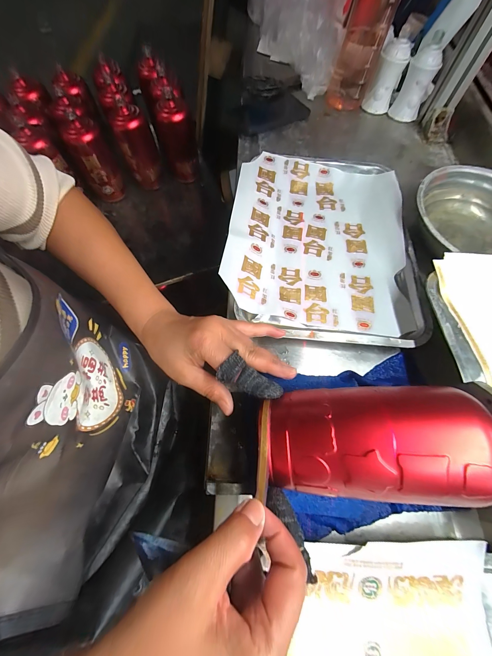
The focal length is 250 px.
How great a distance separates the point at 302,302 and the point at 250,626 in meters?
0.301

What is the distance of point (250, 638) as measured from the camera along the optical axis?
12.3cm

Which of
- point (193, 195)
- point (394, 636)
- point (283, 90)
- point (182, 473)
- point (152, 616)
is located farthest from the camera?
point (193, 195)

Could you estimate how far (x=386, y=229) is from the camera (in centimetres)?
39.8

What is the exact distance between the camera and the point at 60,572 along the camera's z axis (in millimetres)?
145

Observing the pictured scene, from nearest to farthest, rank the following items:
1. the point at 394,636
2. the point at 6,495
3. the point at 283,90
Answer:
the point at 6,495 < the point at 394,636 < the point at 283,90

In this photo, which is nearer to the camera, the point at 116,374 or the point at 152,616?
the point at 152,616

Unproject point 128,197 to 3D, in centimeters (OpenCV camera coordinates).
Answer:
(-32.6, -36.0, 69.3)

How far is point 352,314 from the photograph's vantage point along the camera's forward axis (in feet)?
1.136

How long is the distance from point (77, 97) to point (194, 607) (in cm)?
94.8

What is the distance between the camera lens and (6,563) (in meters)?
0.132

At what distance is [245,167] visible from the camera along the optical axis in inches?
16.93

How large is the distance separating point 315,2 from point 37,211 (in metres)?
0.690

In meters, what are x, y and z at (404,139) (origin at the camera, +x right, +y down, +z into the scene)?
(0.323, -0.386, 0.513)

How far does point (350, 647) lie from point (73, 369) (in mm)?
332

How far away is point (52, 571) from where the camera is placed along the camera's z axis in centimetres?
14.2

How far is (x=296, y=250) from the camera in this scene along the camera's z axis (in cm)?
38.8

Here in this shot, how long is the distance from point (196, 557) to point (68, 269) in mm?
284

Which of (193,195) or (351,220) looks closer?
(351,220)

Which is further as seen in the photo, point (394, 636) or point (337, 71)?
point (337, 71)

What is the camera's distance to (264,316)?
32.8 centimetres

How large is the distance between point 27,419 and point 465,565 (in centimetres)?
38.1

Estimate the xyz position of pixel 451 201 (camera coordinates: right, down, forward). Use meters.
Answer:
(0.350, -0.217, 0.428)
